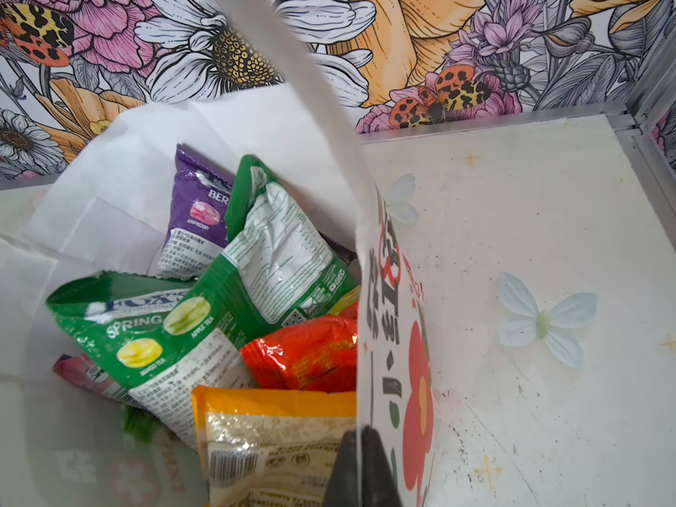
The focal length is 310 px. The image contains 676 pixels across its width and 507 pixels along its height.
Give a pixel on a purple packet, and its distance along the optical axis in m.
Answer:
(199, 212), 0.202 m

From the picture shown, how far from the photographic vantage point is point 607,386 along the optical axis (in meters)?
0.286

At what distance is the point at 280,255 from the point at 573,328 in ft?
1.081

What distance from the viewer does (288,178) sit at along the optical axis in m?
0.187

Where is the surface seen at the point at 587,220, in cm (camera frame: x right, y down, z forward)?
(31.4, -3.8, 37.0)

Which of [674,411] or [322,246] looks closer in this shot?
[322,246]

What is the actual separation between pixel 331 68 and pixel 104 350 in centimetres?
42.2

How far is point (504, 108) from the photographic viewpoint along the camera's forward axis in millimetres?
493

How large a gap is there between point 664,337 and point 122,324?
1.529ft

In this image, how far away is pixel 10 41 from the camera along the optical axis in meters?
0.442

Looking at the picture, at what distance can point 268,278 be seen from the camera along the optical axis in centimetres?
17.5

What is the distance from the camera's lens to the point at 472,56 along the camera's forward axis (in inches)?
16.83

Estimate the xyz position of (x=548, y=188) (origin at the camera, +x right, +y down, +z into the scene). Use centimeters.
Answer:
(28.4, -8.1, 40.1)

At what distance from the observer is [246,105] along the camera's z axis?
0.604 ft

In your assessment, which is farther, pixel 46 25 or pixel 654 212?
pixel 46 25

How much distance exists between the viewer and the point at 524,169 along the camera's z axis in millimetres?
422

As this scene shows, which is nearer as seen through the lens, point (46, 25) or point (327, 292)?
point (327, 292)

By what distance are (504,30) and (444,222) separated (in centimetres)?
24.1
